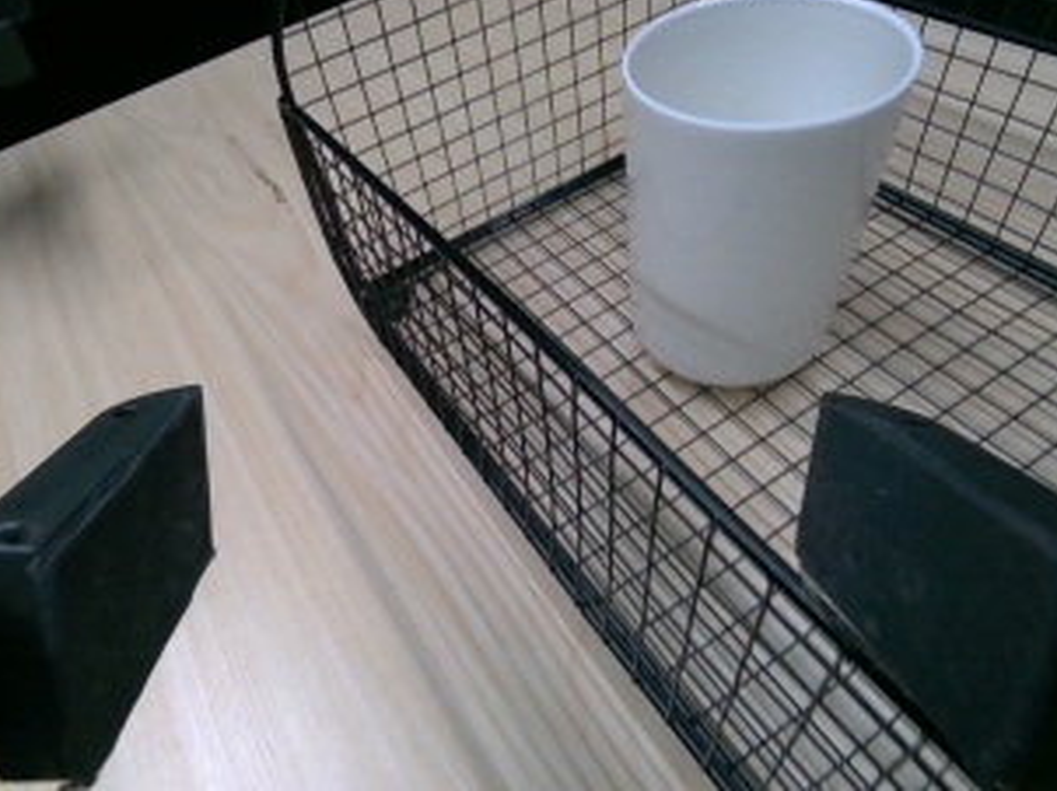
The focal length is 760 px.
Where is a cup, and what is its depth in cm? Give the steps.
Position in the image: (754, 180)
Edge pixels: (627, 137), (865, 220)
Size in the image = √((865 − 627)² + (220 − 137)²) = 252 px
True size ≈ 6.8 cm
Depth = focal length × true size / size in the image = 760 × 6.8 / 252 = 20.5 cm
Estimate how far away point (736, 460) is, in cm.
24.1
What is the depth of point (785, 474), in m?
0.236
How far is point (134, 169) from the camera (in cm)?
44.6
